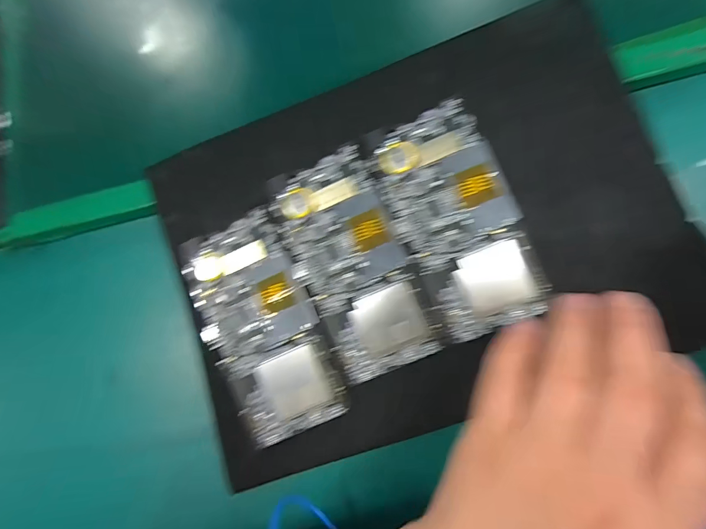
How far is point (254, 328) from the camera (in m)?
0.23
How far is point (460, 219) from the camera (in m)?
0.22
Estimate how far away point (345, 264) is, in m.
0.23
